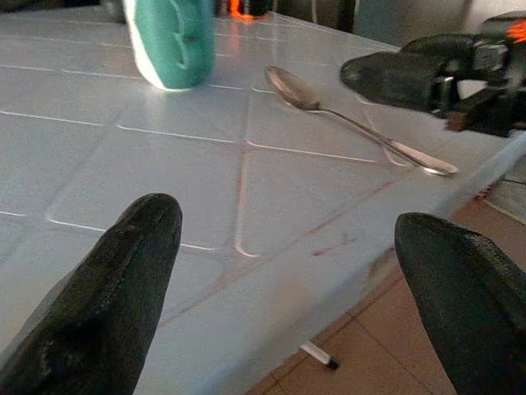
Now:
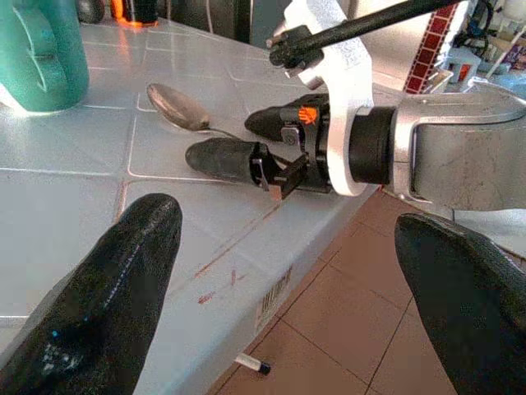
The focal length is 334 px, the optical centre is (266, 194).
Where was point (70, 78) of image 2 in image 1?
[201, 59]
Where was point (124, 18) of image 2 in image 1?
[238, 12]
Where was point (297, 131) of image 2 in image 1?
moved
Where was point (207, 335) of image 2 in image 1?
[321, 283]
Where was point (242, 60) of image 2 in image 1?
[348, 49]
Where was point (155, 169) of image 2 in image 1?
[271, 141]
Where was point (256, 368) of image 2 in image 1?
[325, 361]
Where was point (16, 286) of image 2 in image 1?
hidden
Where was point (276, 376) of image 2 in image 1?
[344, 374]
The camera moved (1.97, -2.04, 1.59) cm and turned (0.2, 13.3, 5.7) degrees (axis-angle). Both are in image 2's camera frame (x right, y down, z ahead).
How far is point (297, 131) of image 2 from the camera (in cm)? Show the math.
Match in image 1: it moved, so can't triangulate
Estimated depth ≈ 20.7 cm
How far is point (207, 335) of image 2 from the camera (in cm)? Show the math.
Match in image 1: (321, 283)
Lens distortion: small
With the camera's turn undone = (321, 283) rotated by (-0.2, -13.3, -5.7) degrees = (252, 281)
Parallax in y = 281 − 335 = -54 px
Pixels from centre = 281 − 194 = 87 px
Depth = (focal length × move down − pixels from centre × move ahead) / parallax = (334 × (-2.04) − 87 × 1.59) / (-54) = (-681.36 − 138.33) / (-54) = -819.69 / (-54) = 15.2 cm
